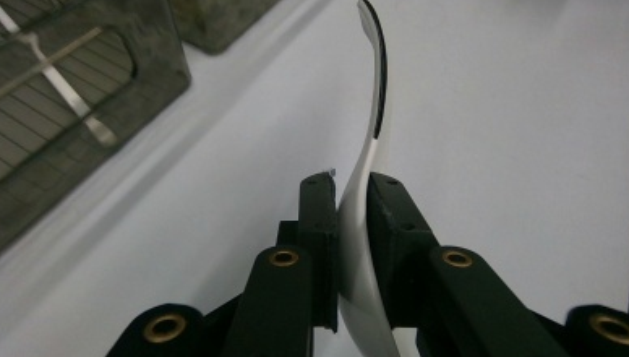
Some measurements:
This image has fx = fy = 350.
**From the camera, how far is the spot at <39, 351>?
A) 0.14 metres B) 0.09 metres**
A

**Calculate the distance from the spot at <530, 119> to the spot at <350, 60>.
A) 0.12 metres B) 0.03 metres C) 0.08 metres D) 0.05 metres**
A

**What's the 3D distance the spot at <243, 67> to the spot at <320, 75>?
A) 0.05 metres B) 0.08 metres C) 0.22 metres D) 0.13 metres**
A

